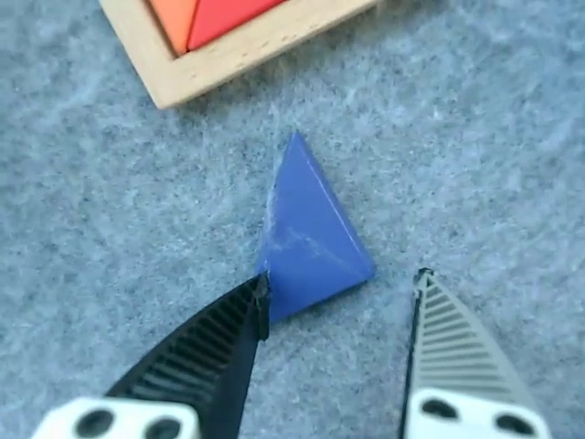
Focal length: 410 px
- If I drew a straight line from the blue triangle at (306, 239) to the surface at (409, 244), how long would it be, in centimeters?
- about 3.1 cm
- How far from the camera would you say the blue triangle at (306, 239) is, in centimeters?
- about 12.1 cm
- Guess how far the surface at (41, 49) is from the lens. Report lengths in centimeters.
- about 11.5 cm
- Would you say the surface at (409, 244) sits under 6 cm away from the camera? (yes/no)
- no
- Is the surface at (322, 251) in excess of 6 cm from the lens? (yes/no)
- yes
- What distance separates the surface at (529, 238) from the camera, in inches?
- about 4.7 in
